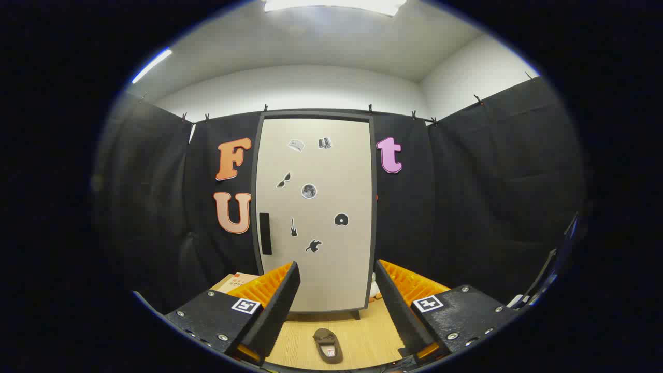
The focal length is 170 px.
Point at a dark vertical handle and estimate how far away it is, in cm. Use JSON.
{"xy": [265, 233], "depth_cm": 42.6}
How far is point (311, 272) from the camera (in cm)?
46.7
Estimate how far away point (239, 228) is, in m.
0.981
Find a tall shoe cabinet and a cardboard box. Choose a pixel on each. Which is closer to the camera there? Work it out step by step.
Tall shoe cabinet: at (316, 212), depth ≈ 47.4 cm
Cardboard box: at (235, 282), depth ≈ 63.5 cm
Compare the depths: 47.4 < 63.5
Closer to the camera: tall shoe cabinet
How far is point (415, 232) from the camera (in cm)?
110.8
